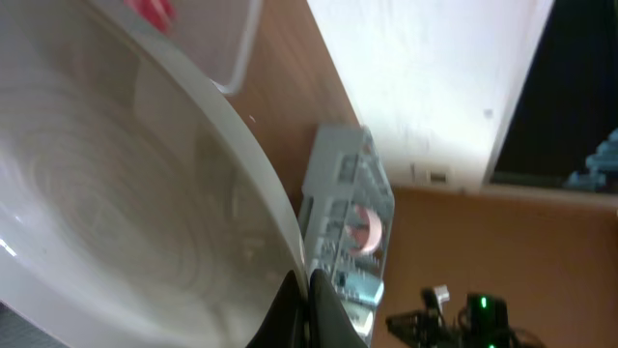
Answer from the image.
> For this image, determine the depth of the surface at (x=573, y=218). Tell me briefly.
1047 millimeters or so.
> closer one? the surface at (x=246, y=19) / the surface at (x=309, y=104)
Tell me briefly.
The surface at (x=246, y=19), by the look of it.
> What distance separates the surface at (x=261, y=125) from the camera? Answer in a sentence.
I'd say 472 millimeters.
